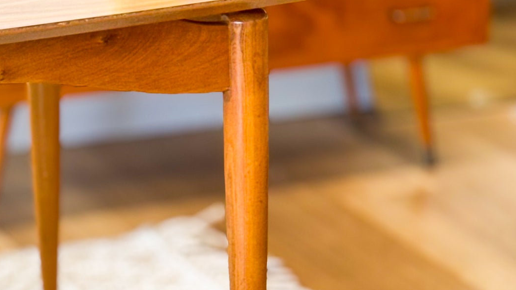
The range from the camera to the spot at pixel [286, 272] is 3.66 m.
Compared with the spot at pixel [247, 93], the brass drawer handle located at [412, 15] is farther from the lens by 1.35 m.
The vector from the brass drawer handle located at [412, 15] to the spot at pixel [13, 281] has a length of 1.16 m.
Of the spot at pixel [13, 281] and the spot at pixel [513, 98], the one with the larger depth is the spot at pixel [513, 98].
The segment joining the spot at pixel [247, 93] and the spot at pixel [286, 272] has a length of 1.03 m.
